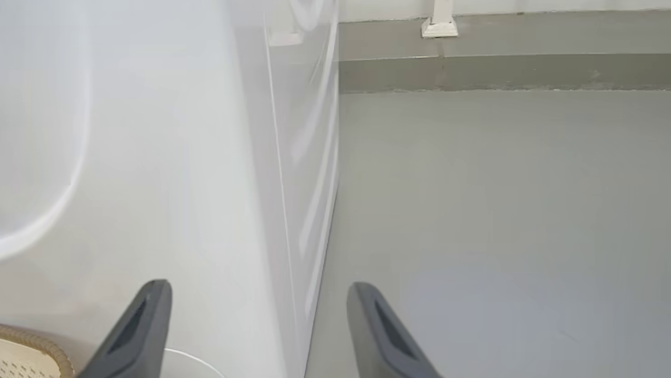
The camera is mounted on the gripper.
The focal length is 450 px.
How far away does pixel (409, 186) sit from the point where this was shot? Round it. ~28 in.
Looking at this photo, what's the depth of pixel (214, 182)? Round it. ~9 in.
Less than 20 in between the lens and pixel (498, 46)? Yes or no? No.
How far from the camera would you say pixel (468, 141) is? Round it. ~32 in.
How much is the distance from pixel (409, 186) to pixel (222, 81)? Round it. ~21 in.
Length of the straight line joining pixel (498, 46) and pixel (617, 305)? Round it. ~22 in.
